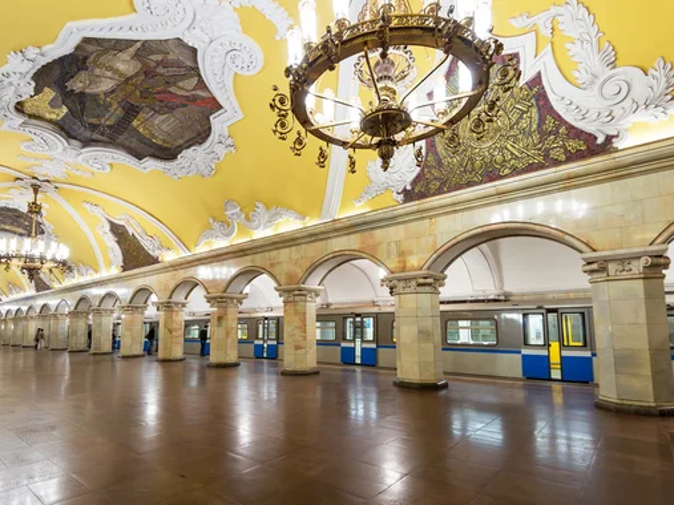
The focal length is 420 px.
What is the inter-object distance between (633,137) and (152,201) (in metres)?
11.7

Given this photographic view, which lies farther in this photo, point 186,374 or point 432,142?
point 186,374

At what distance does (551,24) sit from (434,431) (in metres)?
5.69

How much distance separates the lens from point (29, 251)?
12709 millimetres

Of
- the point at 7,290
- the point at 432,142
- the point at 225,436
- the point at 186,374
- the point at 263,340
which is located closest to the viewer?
the point at 225,436

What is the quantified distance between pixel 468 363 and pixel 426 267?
12.6 feet

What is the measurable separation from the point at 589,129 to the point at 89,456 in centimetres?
763

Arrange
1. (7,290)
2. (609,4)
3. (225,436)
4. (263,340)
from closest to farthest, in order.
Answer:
(225,436)
(609,4)
(263,340)
(7,290)

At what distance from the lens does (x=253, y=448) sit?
4217 millimetres

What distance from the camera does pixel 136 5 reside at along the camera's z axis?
229 inches

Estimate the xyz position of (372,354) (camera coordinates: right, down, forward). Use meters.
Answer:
(1.03, 2.96, 12.45)

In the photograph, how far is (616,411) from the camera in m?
6.08

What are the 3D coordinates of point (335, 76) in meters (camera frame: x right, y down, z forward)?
(-0.03, -3.06, 7.38)

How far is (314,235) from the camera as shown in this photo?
10071mm

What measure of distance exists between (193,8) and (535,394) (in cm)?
844

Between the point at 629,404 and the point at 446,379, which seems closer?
the point at 629,404

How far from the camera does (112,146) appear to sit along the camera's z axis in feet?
33.0

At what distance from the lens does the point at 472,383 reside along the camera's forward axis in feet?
29.6

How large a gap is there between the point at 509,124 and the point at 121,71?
6.66 m

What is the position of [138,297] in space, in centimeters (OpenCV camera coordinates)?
(-784, 176, 1637)

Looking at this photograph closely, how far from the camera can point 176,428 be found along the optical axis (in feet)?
16.4

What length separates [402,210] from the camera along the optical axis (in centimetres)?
852
